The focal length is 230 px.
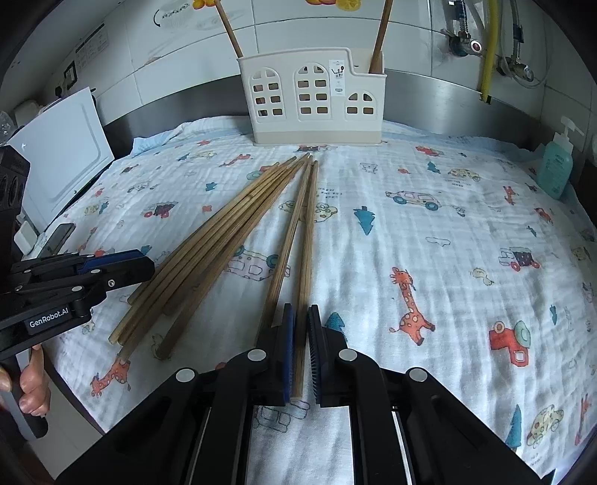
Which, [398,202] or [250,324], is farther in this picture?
[398,202]

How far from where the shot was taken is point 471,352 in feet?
0.324

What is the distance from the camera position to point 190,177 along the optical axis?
0.270 m

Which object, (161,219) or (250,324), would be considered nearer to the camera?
(250,324)

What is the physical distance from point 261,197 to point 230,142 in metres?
0.203

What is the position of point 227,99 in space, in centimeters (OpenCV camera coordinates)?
(-14.1, -31.0, 36.8)

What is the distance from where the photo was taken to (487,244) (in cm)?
15.1

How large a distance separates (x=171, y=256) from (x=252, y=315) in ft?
0.314

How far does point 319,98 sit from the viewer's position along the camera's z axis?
246 millimetres

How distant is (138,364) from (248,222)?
13.9cm

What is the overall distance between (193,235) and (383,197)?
176 millimetres

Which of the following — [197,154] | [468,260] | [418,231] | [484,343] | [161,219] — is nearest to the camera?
[484,343]

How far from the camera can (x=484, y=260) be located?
0.141 m

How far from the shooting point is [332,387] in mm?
67

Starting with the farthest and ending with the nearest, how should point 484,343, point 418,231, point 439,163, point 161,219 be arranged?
point 439,163
point 161,219
point 418,231
point 484,343

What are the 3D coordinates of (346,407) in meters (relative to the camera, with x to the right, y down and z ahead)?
(0.024, 0.075, 0.093)

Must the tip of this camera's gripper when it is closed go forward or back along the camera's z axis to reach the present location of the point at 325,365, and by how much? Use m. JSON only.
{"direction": "back", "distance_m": 0.054}

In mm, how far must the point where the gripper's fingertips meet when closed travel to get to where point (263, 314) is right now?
21

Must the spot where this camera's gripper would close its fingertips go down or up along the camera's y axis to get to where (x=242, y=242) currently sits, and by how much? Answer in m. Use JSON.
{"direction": "up", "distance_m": 0.046}

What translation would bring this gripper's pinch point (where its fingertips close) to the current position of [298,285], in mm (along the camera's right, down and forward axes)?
(-1, -16, 16)

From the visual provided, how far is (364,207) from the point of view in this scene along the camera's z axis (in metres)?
0.191

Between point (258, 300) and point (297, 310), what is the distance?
0.086 feet

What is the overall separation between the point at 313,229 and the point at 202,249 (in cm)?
8.8

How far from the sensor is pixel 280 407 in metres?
0.095

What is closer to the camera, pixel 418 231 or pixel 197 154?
pixel 418 231

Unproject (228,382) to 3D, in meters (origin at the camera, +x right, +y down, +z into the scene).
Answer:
(-0.022, 0.040, 0.062)

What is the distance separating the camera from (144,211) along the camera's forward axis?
0.758ft
